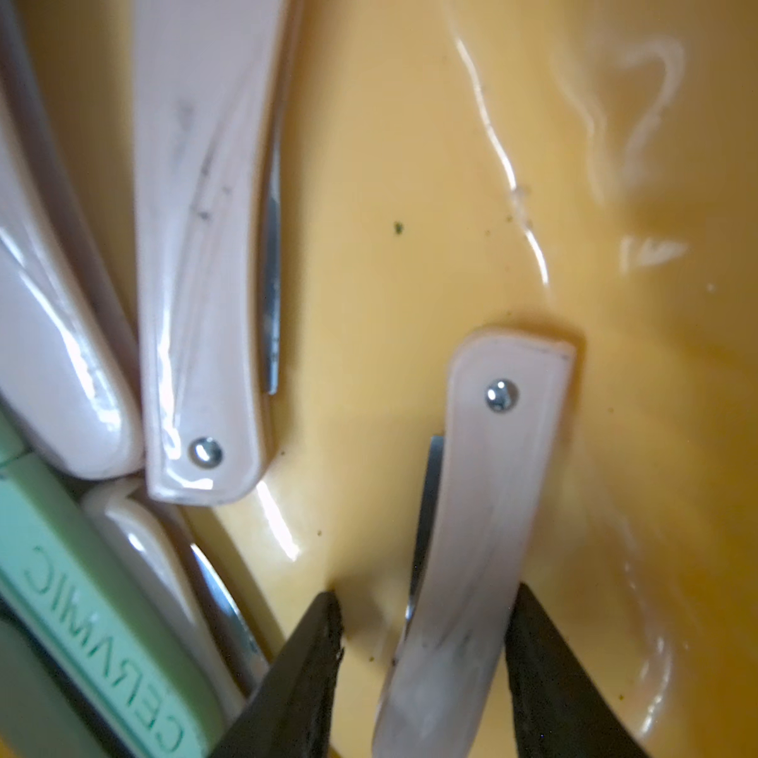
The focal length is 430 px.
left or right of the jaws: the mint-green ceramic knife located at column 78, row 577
left
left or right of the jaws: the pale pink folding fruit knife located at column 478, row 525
right
